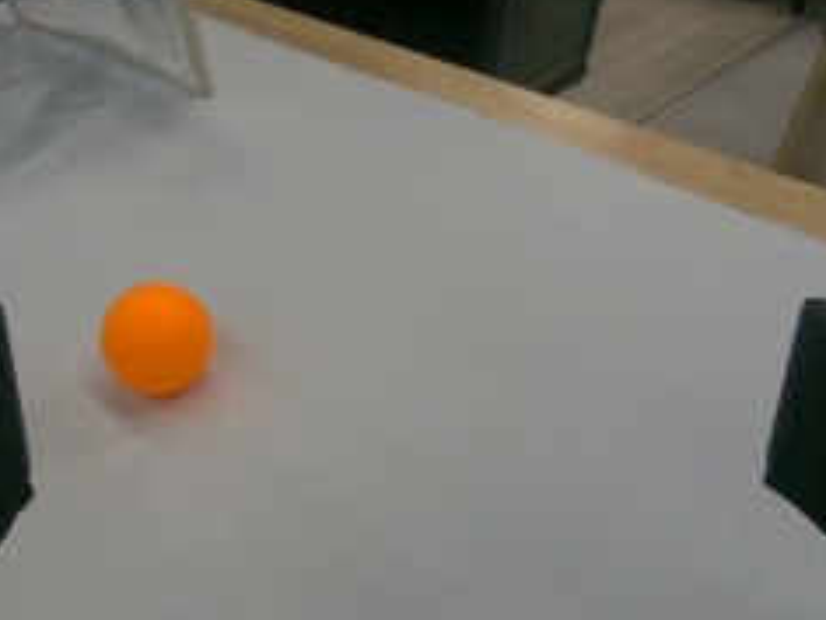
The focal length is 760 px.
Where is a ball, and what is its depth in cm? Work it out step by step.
Location: (159, 338)
Opposite edges: (117, 299), (198, 381)
Size in pixels = sqrt((198 - 117)**2 + (381 - 299)**2) = 115 px
True size ~ 4.0 cm
Distance from the camera = focal length * true size / size in pixels = 760 * 4.0 / 115 = 26.4 cm
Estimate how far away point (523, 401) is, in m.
0.286
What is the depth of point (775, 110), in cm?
210.2
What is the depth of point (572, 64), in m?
2.153
